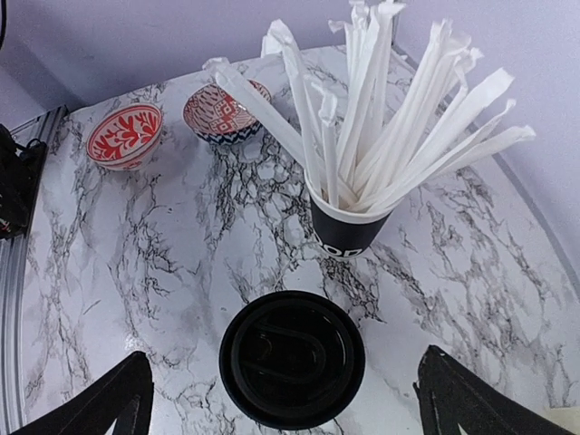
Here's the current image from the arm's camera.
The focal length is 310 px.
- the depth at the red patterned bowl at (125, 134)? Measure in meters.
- 0.418 meters
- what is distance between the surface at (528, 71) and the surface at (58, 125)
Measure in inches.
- 32.2 inches
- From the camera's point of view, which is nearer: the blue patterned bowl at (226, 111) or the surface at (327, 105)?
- the surface at (327, 105)
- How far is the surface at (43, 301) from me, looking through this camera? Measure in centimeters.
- 30.4 centimeters
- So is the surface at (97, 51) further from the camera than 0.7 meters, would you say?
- no
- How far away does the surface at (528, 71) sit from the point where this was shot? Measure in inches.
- 12.4 inches
